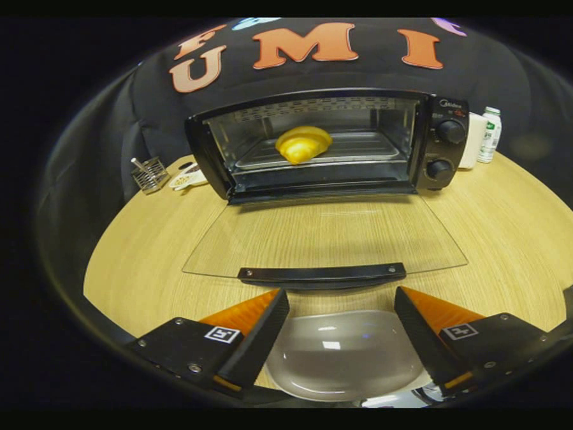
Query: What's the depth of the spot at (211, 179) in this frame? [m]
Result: about 0.318 m
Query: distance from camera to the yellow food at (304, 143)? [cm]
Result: about 26.6 cm
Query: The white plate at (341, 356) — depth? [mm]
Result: about 131 mm
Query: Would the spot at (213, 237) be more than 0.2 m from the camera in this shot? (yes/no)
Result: yes
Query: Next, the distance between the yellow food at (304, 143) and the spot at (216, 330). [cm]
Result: about 25.7 cm
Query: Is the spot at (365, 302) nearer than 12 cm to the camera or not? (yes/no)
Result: no
